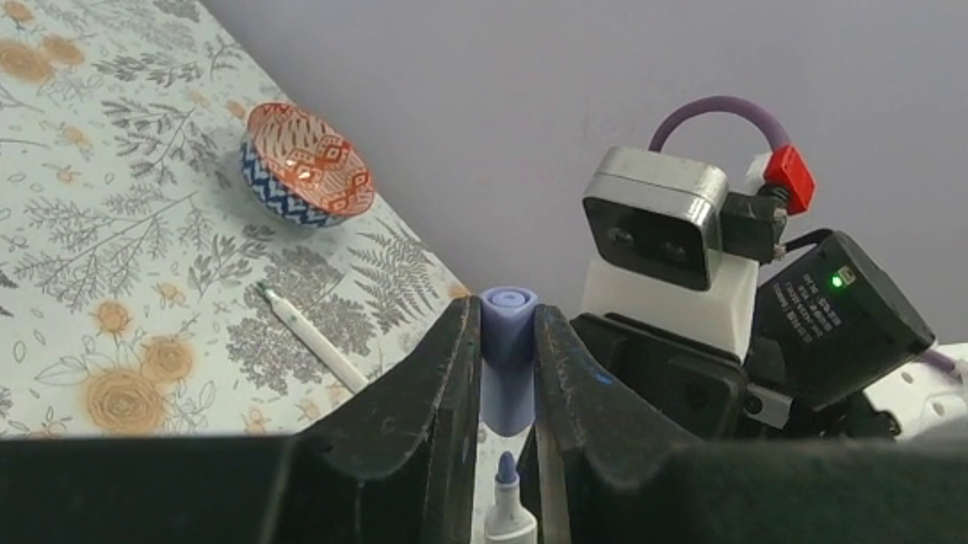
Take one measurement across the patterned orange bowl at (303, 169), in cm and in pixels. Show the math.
Real size ≈ 10.7 cm
Opposite edges: (248, 123), (355, 214)
Size in pixels = √((355 - 248)² + (214 - 123)²) = 140 px
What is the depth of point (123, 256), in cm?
43.2
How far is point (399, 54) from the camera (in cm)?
71.2
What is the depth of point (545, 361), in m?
0.108
